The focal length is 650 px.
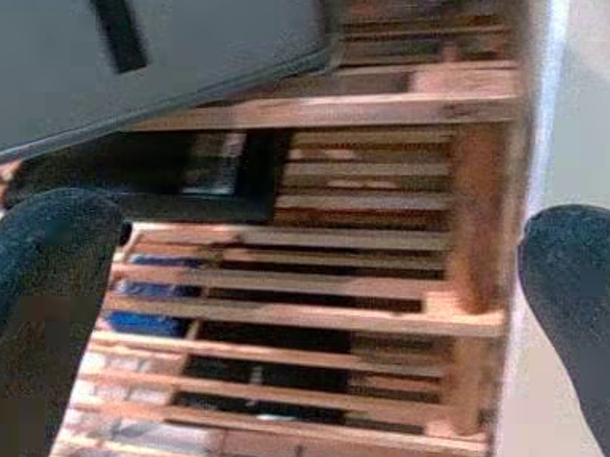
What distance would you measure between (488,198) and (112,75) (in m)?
0.190

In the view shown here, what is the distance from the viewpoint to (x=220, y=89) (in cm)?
29.4

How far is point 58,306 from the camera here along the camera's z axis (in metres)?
0.077

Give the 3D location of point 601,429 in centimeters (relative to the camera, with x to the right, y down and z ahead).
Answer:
(3.9, 2.6, 9.0)

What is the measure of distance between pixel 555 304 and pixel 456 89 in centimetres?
20.7

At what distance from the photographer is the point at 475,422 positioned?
0.550 m

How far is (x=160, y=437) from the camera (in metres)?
0.848

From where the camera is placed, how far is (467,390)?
51.5cm

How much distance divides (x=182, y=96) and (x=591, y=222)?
233 mm

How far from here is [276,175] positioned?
0.472m

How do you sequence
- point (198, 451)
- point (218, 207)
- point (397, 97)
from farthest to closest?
point (198, 451), point (218, 207), point (397, 97)

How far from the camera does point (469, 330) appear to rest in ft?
1.385

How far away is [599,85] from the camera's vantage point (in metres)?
0.216

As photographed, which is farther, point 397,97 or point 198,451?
point 198,451

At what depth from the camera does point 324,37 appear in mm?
287

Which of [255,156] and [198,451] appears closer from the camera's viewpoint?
[255,156]

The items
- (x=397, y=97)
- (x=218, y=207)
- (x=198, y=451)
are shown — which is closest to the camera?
(x=397, y=97)

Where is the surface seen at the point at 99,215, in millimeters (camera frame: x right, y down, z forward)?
(-29, -2, 91)

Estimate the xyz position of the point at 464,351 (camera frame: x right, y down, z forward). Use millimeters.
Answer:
(110, 84, 465)

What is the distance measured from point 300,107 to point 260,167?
17.4cm

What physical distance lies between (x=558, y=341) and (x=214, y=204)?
389mm

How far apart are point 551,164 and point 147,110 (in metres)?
0.178
